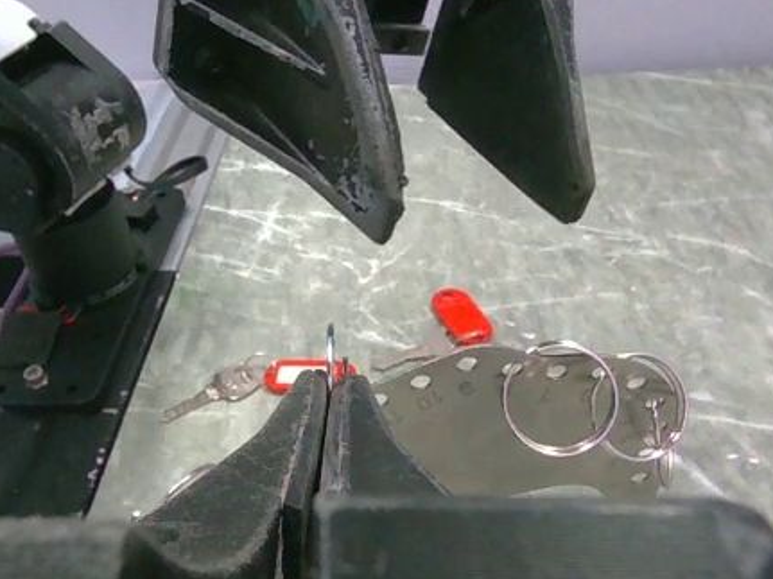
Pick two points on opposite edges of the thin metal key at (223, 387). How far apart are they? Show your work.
Physical span ≈ 5.6 cm
Edge pixels: (164, 413), (264, 370)
Span in pixels = √((264 − 164)² + (413 − 370)²) = 109 px
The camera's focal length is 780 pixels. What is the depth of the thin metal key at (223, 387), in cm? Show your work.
Distance from the camera = focal length × physical span / span in pixels = 780 × 5.6 / 109 = 40.1 cm
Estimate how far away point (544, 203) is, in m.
0.20
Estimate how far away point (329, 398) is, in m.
0.13
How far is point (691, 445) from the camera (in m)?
0.36
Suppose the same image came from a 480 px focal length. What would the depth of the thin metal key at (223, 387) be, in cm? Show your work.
Distance from the camera = focal length × physical span / span in pixels = 480 × 5.6 / 109 = 24.7 cm
